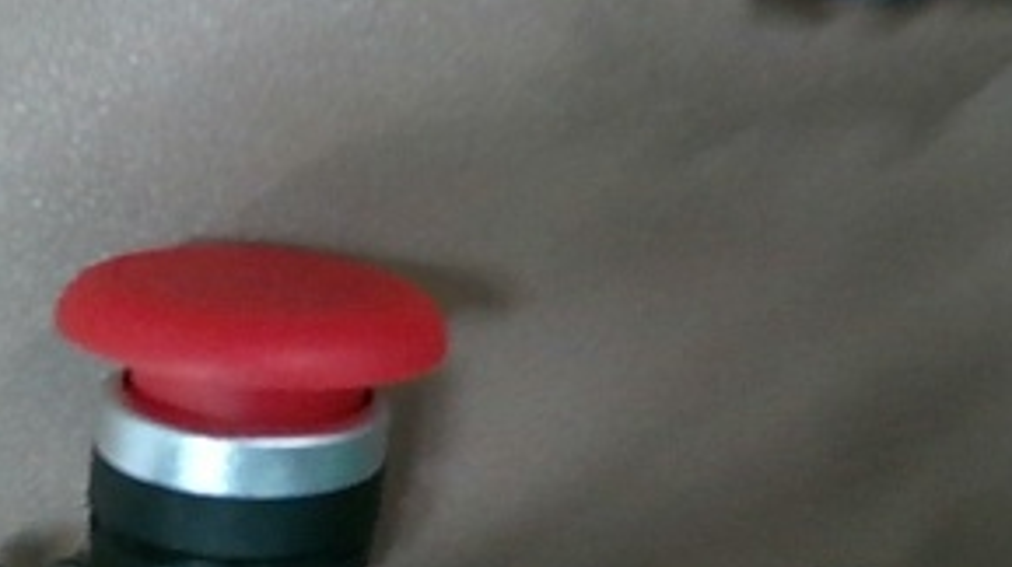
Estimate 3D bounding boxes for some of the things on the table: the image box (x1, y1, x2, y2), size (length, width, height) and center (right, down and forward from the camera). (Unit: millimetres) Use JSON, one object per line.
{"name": "red push button switch", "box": [56, 242, 448, 438], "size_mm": [38, 17, 25], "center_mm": [-25, 5, 144]}

